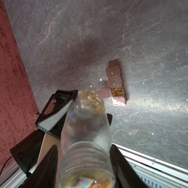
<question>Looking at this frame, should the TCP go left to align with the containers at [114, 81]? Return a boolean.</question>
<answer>false</answer>
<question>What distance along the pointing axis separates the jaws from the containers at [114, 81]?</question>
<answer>approx. 22 centimetres</answer>
